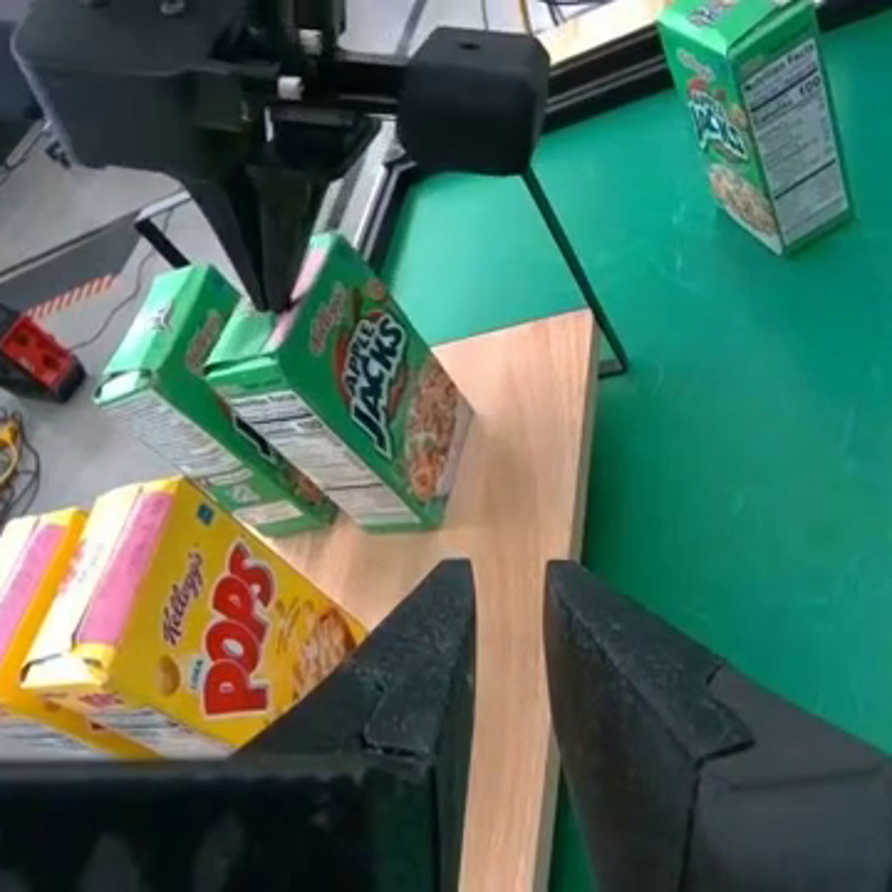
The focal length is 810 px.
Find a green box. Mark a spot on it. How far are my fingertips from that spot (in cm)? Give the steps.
Where the fingertips would meet: pixel (510, 594), depth ≈ 11.0 cm
Green box: pixel (739, 40), depth ≈ 33.9 cm
Forward = object depth − fingertip depth = 33.9 − 11.0 = 22.9 cm
Right of the fingertips ≈ 11.9 cm
Down from the fingertips ≈ -19.5 cm
Distance = √(forward² + right² + down²) = √(22.9² + 11.9² + (-19.5)²) = 32.3 cm
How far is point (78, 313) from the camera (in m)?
3.22
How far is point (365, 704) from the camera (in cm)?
6.6
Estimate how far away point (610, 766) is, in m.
0.08
